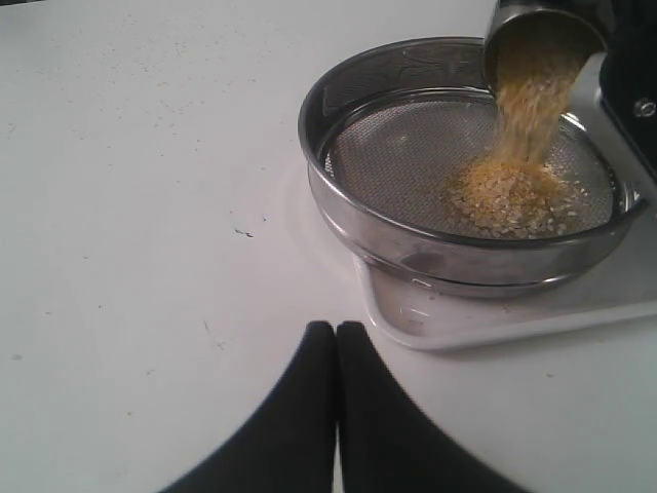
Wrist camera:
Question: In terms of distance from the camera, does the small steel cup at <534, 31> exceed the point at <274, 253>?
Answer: No

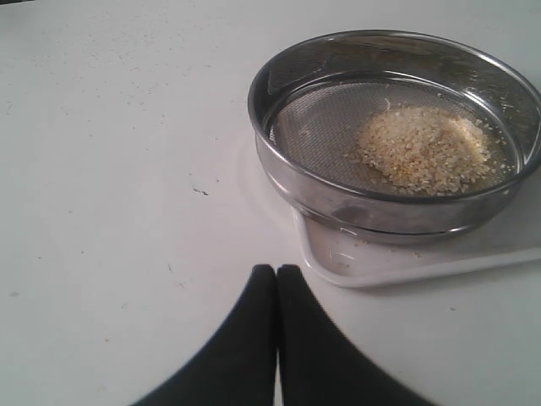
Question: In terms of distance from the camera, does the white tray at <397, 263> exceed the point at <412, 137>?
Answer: No

